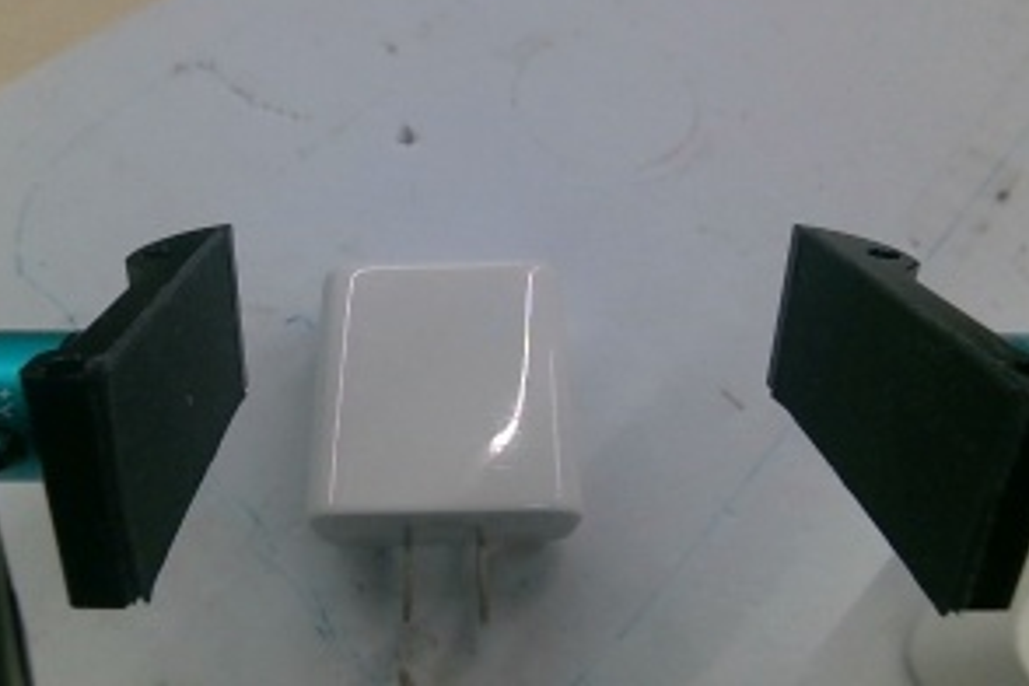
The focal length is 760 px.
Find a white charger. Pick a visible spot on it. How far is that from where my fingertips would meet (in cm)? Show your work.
Where the fingertips would meet: at (506, 316), depth ≈ 11.4 cm
White charger: at (442, 449), depth ≈ 12.9 cm
Forward = object depth - fingertip depth = 12.9 - 11.4 = 1.5 cm
Right of the fingertips ≈ -0.9 cm
Down from the fingertips ≈ 2.4 cm
Total distance = √(forward² + right² + down²) = √(1.5² + (-0.9)² + 2.4²) = 3.0 cm
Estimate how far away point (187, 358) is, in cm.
8.8
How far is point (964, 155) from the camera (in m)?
0.194
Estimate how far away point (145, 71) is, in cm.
20.8
